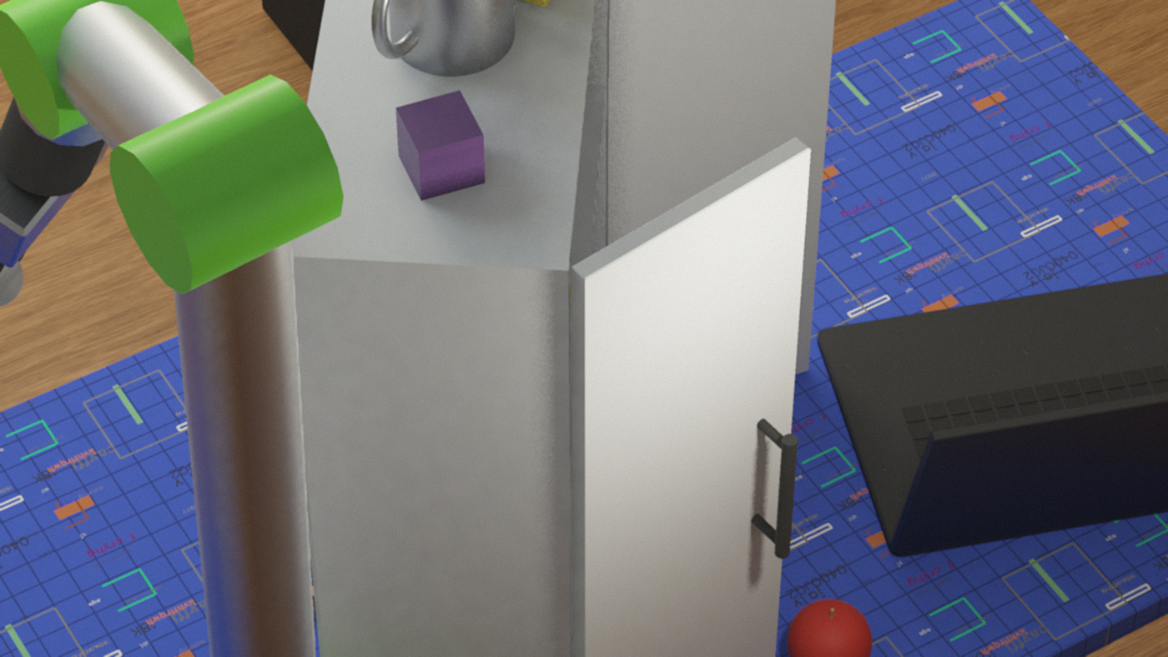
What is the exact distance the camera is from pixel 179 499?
2.757 metres

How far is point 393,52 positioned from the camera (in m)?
2.182

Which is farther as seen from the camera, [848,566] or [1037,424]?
[848,566]

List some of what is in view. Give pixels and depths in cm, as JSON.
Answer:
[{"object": "block", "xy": [440, 145], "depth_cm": 211.6}]

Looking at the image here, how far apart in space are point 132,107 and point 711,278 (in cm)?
42.4

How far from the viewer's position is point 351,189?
7.055 feet

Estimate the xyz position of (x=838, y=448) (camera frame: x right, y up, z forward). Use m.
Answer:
(0.208, -0.099, 2.793)

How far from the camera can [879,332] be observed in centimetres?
286.2

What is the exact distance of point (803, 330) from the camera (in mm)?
2805

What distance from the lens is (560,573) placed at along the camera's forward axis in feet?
7.643

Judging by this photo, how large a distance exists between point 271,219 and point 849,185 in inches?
47.19

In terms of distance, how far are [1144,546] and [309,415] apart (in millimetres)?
810

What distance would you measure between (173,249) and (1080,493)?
102.7 cm

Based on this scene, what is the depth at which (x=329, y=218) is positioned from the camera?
1.900 meters

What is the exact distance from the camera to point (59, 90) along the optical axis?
82.92 inches

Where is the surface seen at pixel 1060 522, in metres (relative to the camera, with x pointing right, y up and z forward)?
(0.380, -0.154, 2.721)

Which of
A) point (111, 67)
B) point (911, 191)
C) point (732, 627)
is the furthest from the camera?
point (911, 191)

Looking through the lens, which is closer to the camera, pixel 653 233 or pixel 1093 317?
pixel 653 233
